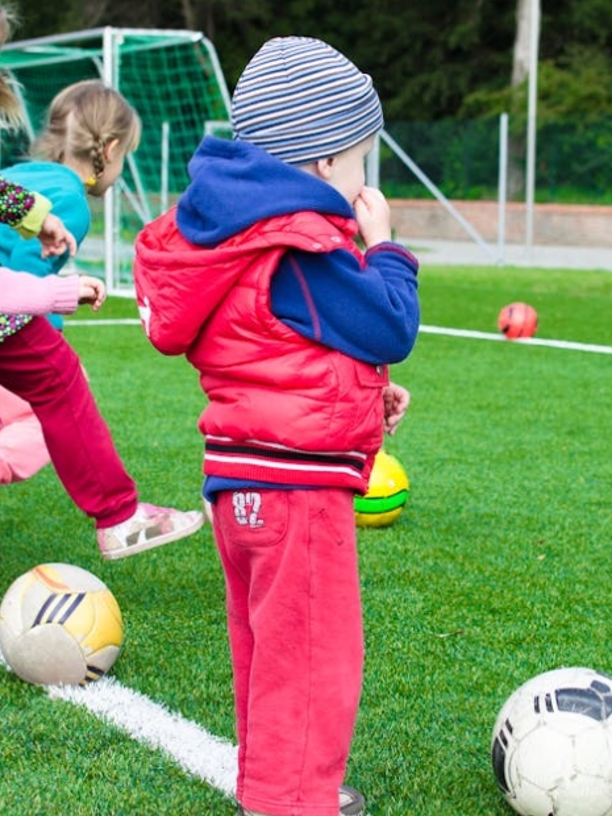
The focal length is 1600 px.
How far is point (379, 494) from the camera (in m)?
5.812
